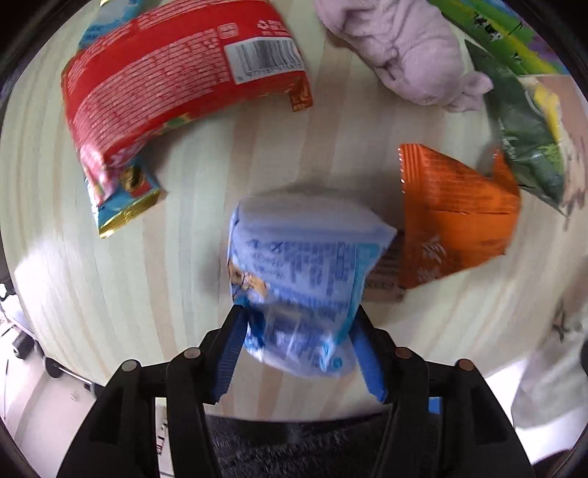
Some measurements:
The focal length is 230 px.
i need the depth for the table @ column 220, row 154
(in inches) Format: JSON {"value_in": 4.3}
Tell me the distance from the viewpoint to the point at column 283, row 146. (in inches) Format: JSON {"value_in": 4.4}
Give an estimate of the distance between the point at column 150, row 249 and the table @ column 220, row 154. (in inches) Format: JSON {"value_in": 3.0}
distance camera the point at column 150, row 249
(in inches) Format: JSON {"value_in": 4.9}
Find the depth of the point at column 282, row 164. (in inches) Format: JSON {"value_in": 4.5}
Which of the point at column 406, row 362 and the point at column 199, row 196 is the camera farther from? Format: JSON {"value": "point at column 199, row 196"}
